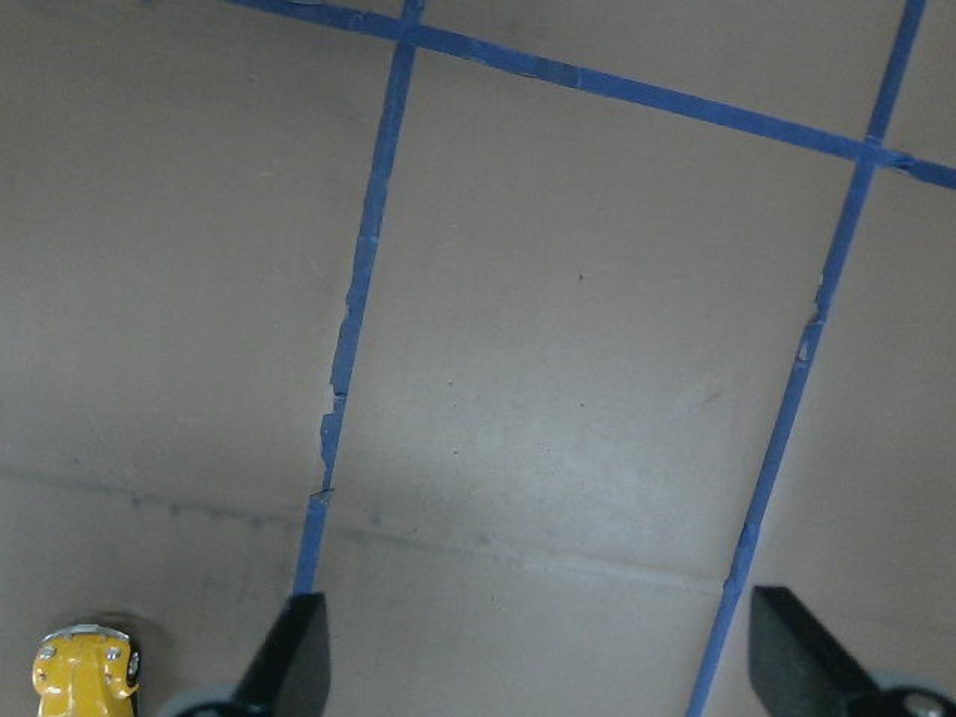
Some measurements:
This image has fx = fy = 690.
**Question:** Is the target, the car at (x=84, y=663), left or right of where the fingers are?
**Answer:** left

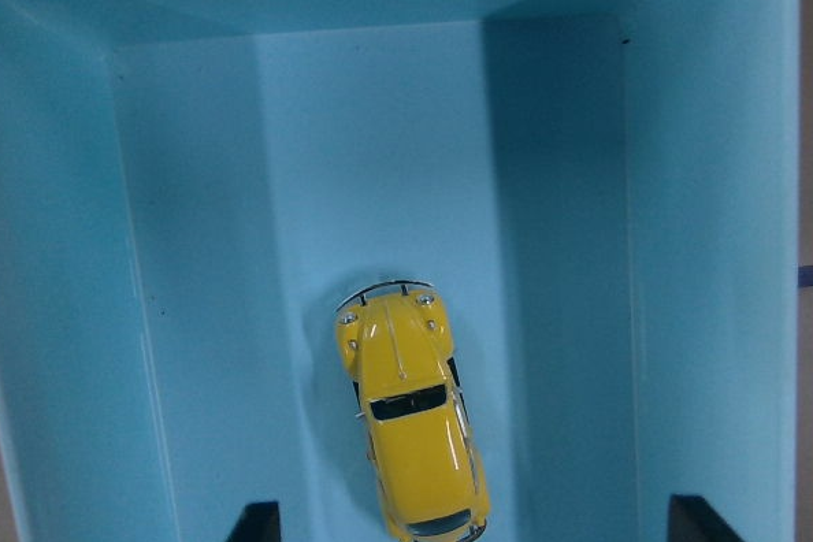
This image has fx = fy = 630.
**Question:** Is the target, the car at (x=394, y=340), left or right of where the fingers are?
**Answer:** left

